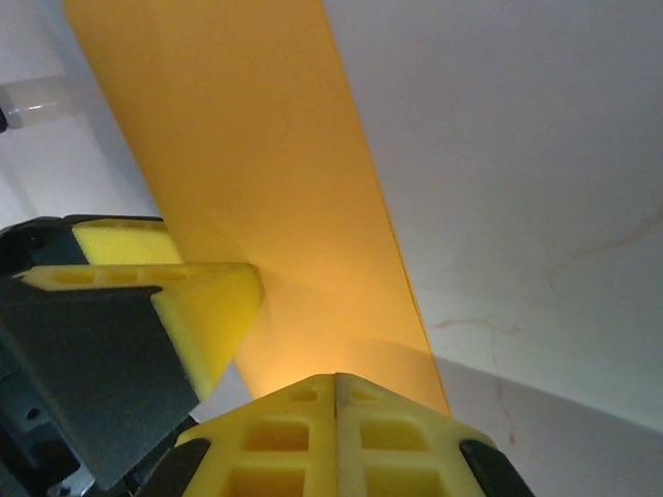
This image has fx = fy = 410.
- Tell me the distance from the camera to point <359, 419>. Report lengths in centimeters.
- 7.1 cm
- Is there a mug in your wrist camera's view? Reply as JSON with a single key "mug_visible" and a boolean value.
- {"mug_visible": false}
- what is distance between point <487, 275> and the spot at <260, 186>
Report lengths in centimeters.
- 6.9 cm
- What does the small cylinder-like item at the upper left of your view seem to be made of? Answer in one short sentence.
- It seems to be made mostly of clear plastic.
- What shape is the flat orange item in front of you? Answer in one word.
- Rectangular
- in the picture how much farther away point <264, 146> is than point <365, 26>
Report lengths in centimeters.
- 3.4 cm
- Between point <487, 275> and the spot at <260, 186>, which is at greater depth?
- the spot at <260, 186>
